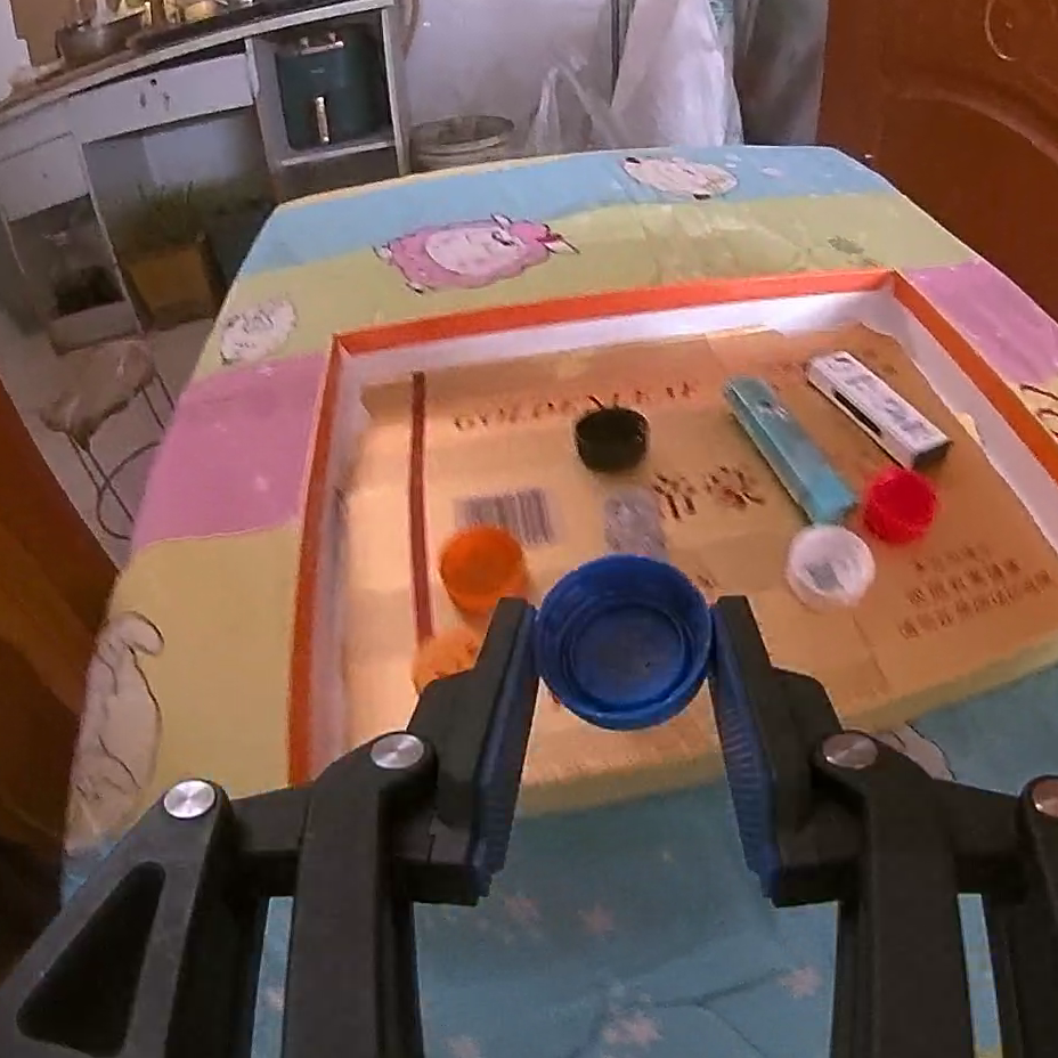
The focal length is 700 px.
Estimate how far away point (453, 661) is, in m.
0.21
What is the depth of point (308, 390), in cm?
33.5
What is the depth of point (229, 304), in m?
0.41
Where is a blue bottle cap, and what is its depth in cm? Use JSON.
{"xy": [623, 635], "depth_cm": 11.6}
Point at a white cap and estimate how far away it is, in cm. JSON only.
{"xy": [825, 563], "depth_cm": 23.9}
